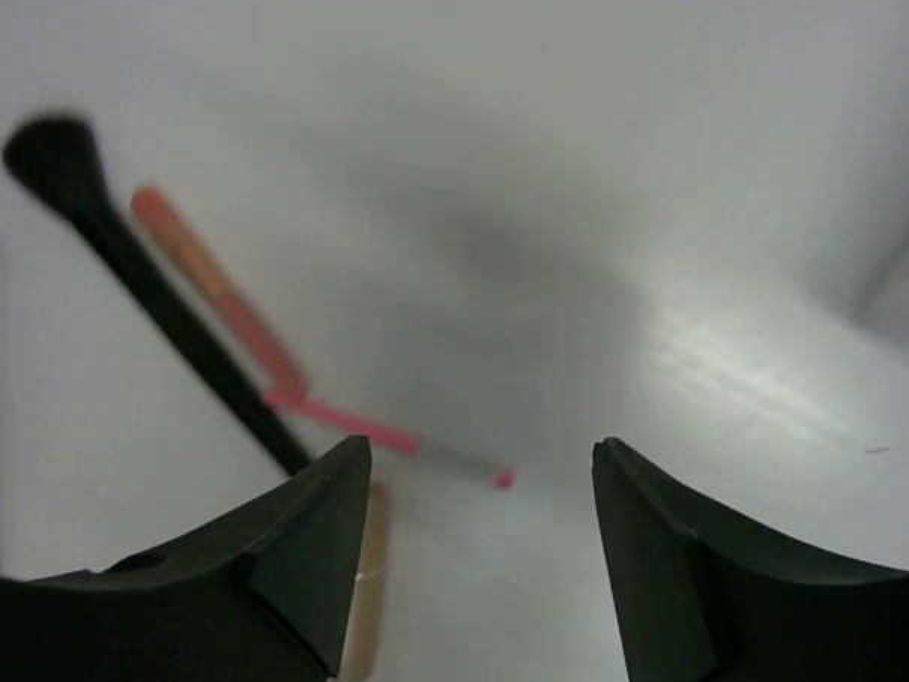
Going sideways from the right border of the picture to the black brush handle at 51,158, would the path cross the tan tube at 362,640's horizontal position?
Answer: yes
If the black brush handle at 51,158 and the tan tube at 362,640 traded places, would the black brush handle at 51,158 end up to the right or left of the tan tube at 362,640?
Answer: right
